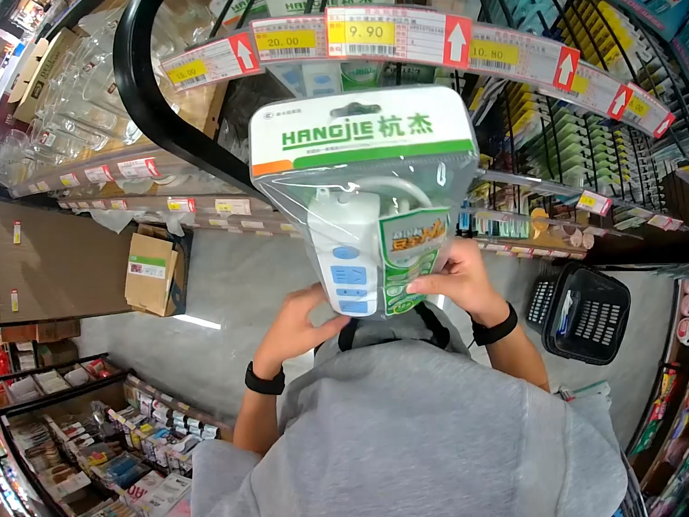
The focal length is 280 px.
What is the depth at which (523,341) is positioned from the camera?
30.7 centimetres

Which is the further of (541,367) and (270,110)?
(541,367)

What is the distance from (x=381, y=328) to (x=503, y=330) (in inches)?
9.40

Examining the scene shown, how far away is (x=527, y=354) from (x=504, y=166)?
577 millimetres

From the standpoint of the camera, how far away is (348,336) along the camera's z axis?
0.464 m

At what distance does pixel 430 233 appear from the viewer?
18.3 centimetres

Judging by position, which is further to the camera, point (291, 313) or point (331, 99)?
point (291, 313)

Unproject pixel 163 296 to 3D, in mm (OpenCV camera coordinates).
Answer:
(-982, 219, 1303)

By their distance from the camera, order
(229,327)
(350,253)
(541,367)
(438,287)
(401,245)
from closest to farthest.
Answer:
1. (401,245)
2. (350,253)
3. (438,287)
4. (541,367)
5. (229,327)

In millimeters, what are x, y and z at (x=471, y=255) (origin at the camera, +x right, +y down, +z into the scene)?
(127, -2, 262)

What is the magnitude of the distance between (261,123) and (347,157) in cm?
6.4

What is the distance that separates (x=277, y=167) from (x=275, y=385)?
0.301 metres

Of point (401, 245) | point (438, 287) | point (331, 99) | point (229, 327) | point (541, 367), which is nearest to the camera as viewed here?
point (331, 99)

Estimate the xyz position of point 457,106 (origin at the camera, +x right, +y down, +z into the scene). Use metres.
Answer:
(0.071, -0.093, 0.146)

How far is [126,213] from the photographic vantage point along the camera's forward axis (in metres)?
0.831

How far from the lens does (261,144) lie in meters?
0.166

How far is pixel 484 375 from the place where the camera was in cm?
25.4

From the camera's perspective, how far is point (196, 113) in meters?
0.293

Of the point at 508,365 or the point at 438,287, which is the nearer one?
the point at 438,287

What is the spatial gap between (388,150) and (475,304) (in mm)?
188

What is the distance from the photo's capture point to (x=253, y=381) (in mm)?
347

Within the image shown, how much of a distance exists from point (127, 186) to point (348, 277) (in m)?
0.675

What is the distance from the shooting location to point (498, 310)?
0.943 ft
